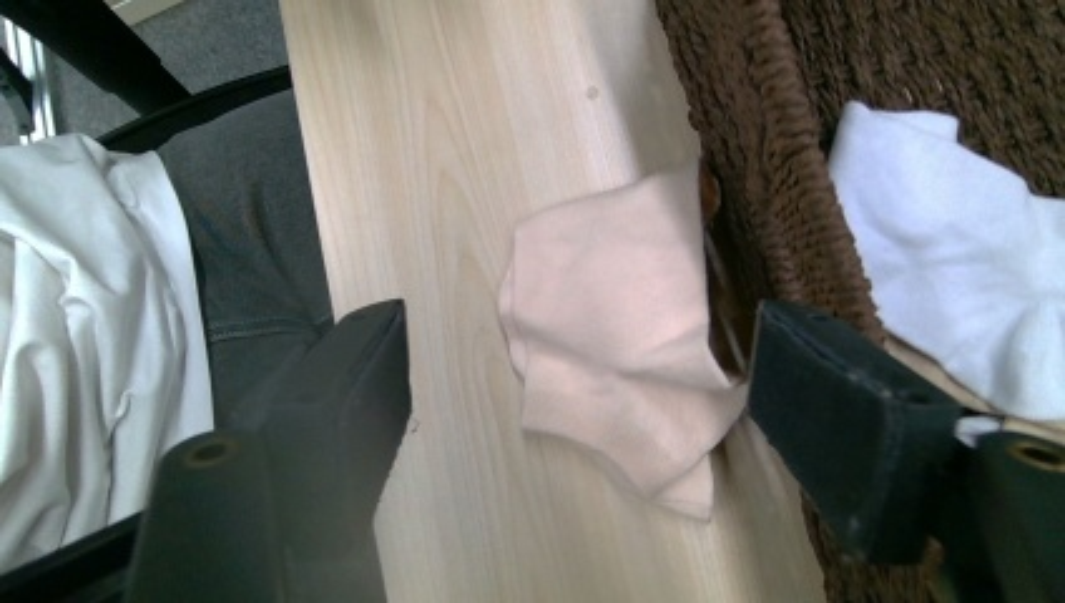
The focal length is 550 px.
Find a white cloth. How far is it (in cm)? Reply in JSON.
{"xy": [960, 237], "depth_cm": 20.6}
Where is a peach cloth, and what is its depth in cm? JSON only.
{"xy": [604, 307], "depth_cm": 21.6}
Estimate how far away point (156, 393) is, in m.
0.308
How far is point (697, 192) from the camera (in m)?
0.213
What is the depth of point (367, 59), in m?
0.286
